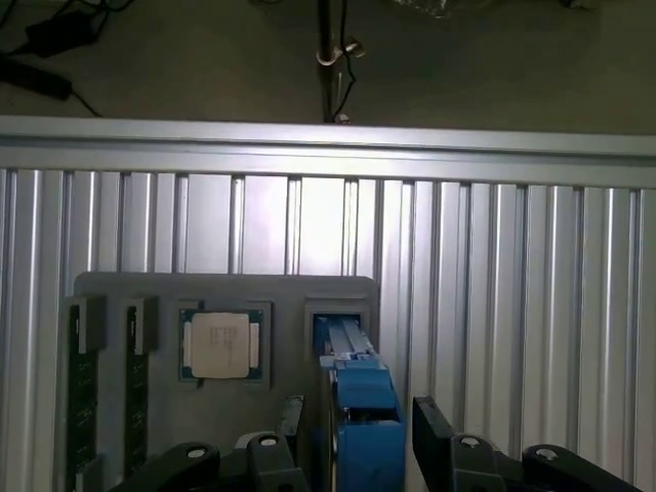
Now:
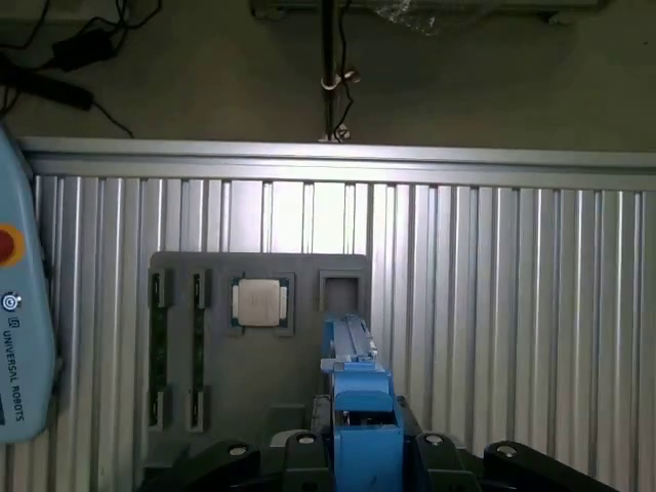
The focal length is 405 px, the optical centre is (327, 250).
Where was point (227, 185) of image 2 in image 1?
[183, 180]
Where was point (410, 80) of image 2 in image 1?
[418, 69]
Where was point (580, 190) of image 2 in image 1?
out of view
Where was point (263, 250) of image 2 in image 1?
[233, 270]
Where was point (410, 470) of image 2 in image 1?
on the gripper
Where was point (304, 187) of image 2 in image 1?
[289, 183]
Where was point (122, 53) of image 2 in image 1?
[103, 38]
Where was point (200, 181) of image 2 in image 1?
[146, 175]
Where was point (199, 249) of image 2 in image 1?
[144, 269]
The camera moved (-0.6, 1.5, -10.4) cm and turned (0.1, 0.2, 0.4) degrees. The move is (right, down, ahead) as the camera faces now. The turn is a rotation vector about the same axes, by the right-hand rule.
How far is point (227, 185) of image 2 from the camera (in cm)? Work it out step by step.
In image 1: (183, 180)
Lens distortion: small
Corrected for the turn = (183, 180) rotated by (-0.1, -0.2, -0.4) degrees = (181, 182)
Disparity in x = 181 - 227 = -46 px
Pixels from centre = 181 - 327 = -146 px
Depth = (focal length × move right - pixels from centre × move ahead) / disparity = (405 × (-0.6) - (-146) × (-10.4)) / (-46) = (-243 - 1518.4) / (-46) = -1761.4 / (-46) = 38.3 cm
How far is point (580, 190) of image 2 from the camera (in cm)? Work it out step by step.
In image 1: out of view, so can't triangulate
Estimated depth ≈ 38.8 cm
